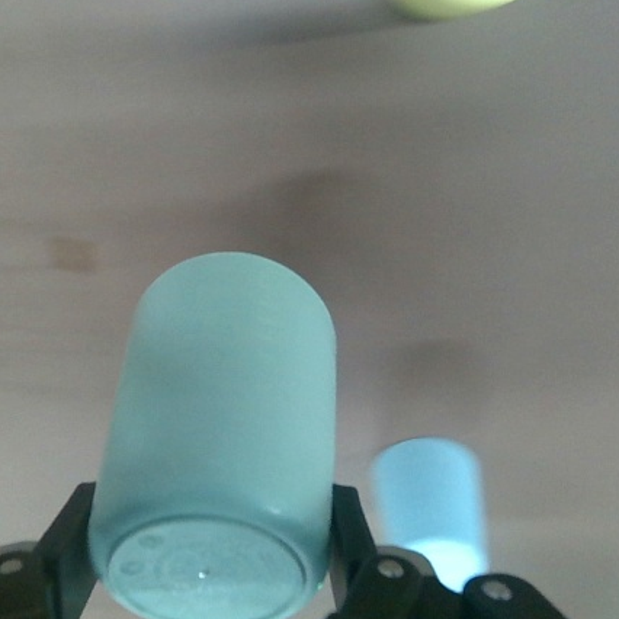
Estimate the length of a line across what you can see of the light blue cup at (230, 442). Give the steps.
Real size ≈ 5.6 cm
Endpoints: (110, 435), (333, 449)
Apparent size = √((333 − 110)² + (449 − 435)²) = 223 px
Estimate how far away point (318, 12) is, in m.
0.274
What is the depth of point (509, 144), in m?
0.295
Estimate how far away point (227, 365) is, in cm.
14.0
